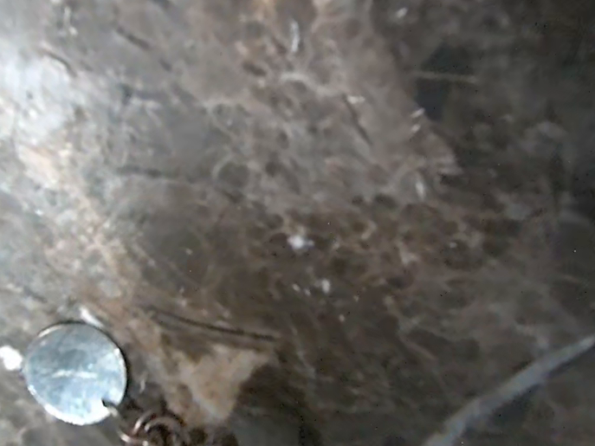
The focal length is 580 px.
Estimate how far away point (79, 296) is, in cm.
9.7
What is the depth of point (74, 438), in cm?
10.5
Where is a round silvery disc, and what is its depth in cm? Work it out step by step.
Position in the image: (77, 373)
Opposite edges: (39, 334), (117, 412)
Size in the image = sqrt((117 - 39)^2 + (412 - 334)^2) = 110 px
True size ≈ 1.9 cm
Depth = focal length * true size / size in the image = 580 * 1.9 / 110 = 10.0 cm
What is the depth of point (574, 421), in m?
0.099
